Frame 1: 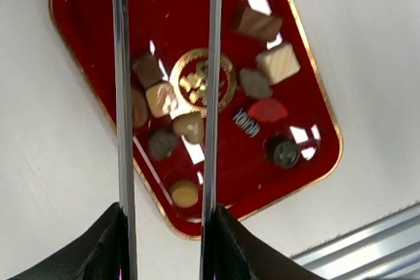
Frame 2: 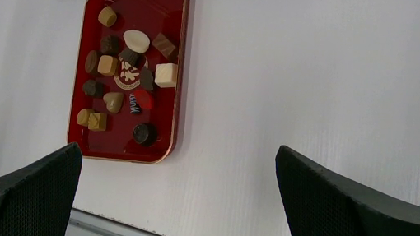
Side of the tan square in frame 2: left.
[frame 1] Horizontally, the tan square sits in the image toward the right.
